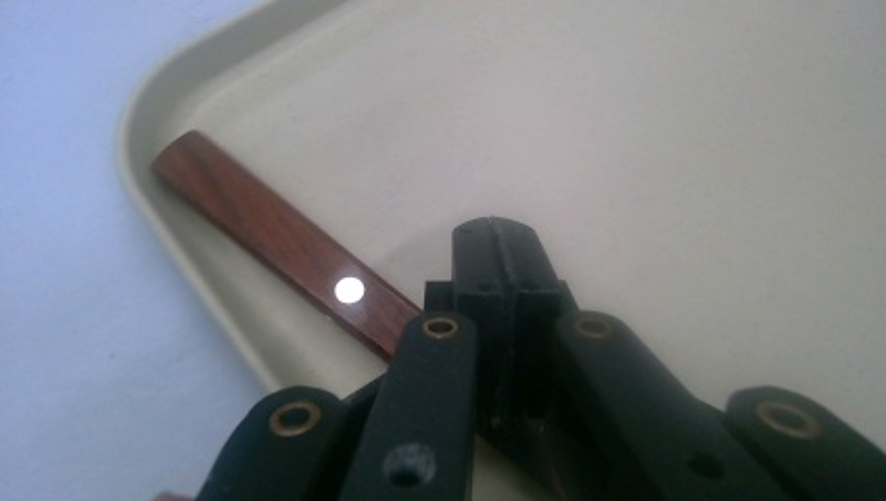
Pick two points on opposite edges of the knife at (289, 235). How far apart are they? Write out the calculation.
True size: about 1.4 cm
Opposite edges: (267, 265), (305, 217)
Apparent size = sqrt((305 - 267)^2 + (265 - 217)^2) = 61 px
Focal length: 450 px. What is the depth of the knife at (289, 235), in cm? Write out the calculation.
Distance from the camera = focal length * true size / apparent size = 450 * 1.4 / 61 = 10.3 cm
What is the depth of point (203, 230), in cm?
11.5
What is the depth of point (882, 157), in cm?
13.2
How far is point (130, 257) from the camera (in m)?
0.114
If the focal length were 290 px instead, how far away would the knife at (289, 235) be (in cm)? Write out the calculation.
Distance from the camera = focal length * true size / apparent size = 290 * 1.4 / 61 = 6.7 cm
